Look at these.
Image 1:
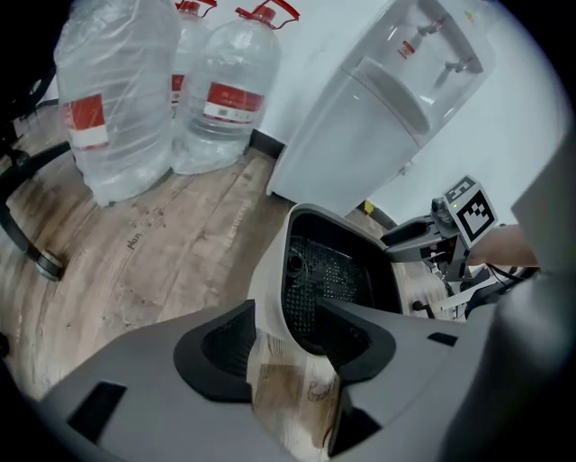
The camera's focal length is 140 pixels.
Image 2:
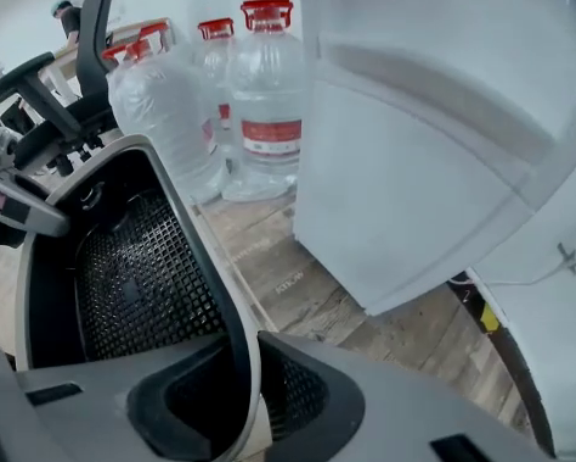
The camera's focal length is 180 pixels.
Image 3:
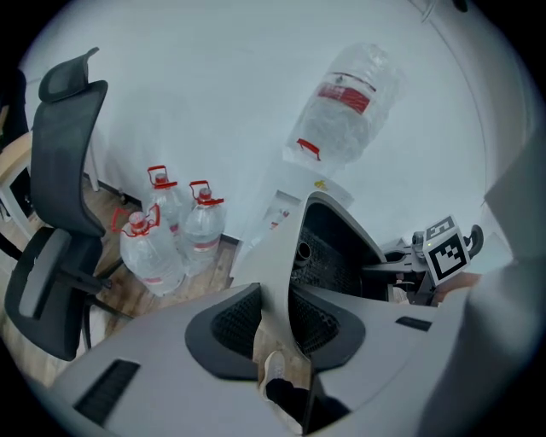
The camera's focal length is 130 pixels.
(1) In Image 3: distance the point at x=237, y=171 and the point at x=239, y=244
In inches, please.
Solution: 22.9 in.
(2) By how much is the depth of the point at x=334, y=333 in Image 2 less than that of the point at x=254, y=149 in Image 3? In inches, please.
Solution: 7.5 in.
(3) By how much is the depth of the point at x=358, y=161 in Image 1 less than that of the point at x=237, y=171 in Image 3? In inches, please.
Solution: 13.6 in.
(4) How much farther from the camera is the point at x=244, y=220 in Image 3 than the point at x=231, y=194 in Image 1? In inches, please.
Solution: 19.4 in.
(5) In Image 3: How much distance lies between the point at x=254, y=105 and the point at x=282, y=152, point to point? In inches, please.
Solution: 12.4 in.
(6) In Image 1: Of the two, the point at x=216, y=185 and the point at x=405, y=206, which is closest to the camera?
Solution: The point at x=216, y=185.
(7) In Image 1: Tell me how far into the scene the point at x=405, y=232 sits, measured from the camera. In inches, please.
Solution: 8.3 in.
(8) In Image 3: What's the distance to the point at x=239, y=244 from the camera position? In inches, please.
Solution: 39.5 in.
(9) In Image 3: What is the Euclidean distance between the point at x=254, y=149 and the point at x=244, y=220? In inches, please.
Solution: 18.1 in.
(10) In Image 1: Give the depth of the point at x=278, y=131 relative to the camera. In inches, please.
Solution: 19.0 in.
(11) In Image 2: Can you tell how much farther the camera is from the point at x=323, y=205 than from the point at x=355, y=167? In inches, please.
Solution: 4.0 in.
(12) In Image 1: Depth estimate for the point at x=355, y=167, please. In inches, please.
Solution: 12.8 in.
